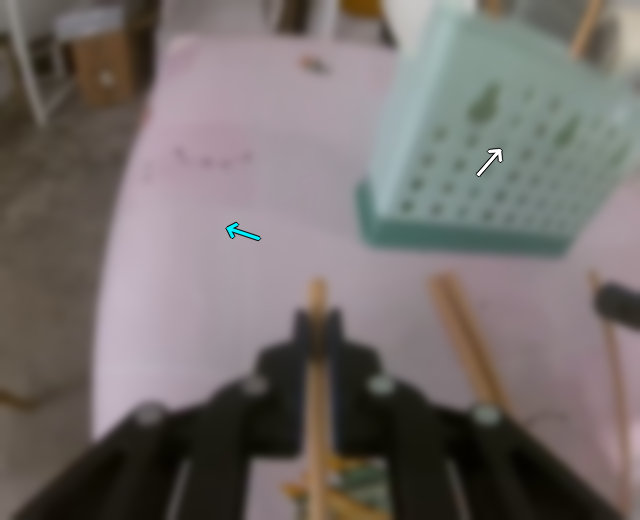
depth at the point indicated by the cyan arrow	7.7 in.
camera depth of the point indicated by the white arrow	6.0 in.
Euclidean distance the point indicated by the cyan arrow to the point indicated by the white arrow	6.3 in.
